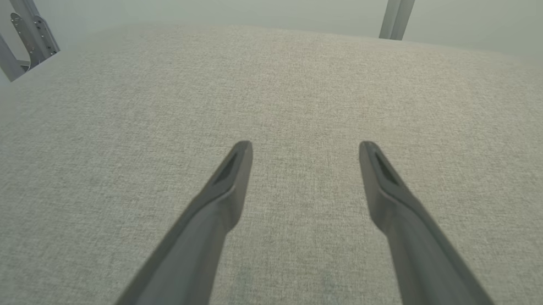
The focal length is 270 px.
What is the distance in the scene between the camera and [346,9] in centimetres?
64.7

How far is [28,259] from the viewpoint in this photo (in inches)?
6.26

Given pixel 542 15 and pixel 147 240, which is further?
pixel 542 15

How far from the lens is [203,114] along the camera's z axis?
236 millimetres

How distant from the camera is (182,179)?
0.626ft

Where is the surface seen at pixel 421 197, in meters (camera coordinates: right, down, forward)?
(0.103, 0.031, 0.179)

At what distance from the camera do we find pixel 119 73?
282mm

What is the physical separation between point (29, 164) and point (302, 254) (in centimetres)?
20.1

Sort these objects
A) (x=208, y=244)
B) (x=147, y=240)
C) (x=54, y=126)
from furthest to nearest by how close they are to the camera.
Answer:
1. (x=54, y=126)
2. (x=147, y=240)
3. (x=208, y=244)

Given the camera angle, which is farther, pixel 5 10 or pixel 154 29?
pixel 5 10

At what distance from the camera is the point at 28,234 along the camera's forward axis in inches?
6.61

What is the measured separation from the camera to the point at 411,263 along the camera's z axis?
6.7 cm

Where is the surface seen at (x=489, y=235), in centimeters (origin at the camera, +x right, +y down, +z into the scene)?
(13.9, 5.4, 16.1)

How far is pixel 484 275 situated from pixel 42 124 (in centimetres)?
33.3

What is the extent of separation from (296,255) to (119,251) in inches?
3.93

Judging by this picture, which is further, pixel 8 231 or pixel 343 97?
pixel 343 97

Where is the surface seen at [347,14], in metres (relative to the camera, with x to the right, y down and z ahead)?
(0.193, -0.354, 0.656)

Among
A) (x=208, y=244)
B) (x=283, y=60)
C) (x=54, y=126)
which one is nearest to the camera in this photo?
(x=208, y=244)

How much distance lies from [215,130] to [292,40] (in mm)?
194

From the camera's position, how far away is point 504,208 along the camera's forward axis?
0.564 ft

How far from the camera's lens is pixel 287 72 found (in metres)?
0.284

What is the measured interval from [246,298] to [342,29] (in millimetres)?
703

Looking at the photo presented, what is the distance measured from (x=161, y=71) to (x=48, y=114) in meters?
0.102
